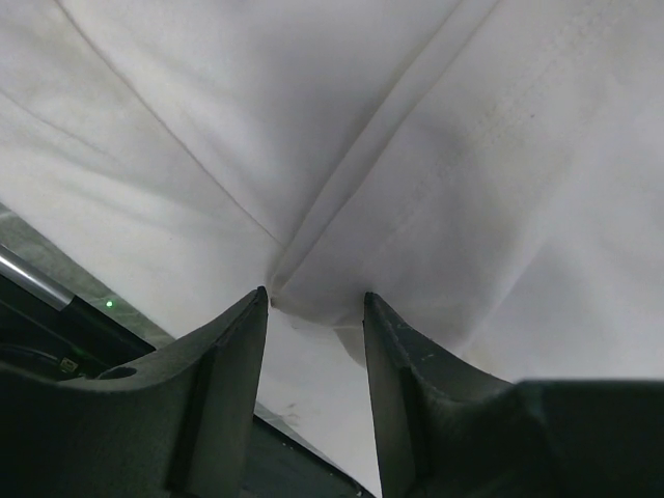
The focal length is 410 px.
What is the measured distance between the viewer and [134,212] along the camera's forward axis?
0.15 metres

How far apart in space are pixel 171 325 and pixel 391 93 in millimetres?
139

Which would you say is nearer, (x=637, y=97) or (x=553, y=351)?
(x=637, y=97)

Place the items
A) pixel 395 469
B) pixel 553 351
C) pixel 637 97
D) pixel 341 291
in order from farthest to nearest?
1. pixel 553 351
2. pixel 341 291
3. pixel 637 97
4. pixel 395 469

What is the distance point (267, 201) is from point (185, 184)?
0.093 ft

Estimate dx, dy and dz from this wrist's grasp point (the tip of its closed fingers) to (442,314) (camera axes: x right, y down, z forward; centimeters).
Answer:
(4.8, 0.6, 0.5)

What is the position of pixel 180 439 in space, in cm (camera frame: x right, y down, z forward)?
(-2.5, 3.1, 6.7)

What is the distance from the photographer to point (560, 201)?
125mm

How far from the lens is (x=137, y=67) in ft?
0.38

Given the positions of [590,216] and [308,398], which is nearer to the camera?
[590,216]

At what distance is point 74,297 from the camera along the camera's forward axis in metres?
0.18

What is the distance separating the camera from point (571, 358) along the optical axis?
0.578 feet

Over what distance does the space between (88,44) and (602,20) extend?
133 mm

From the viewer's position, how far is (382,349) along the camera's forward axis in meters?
0.10

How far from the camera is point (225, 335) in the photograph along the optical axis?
99mm

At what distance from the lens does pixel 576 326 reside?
0.534ft

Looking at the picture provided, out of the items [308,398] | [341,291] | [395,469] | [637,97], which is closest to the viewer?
[395,469]

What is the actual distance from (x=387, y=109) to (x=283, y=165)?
0.121 ft

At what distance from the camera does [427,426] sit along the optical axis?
5.4cm

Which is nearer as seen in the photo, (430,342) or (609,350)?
(430,342)

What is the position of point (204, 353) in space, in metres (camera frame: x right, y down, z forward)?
(-0.027, 0.022, 0.088)

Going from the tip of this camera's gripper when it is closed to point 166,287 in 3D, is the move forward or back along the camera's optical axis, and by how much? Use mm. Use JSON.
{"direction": "forward", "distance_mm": 21}

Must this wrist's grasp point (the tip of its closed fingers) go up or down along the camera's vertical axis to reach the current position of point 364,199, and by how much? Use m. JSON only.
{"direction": "up", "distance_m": 0.035}

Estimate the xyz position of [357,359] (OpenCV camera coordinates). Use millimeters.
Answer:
(12, 50, 187)

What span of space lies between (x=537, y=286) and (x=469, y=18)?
0.10 metres

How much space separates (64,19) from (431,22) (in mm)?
97

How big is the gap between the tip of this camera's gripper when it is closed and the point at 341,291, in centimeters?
1.1
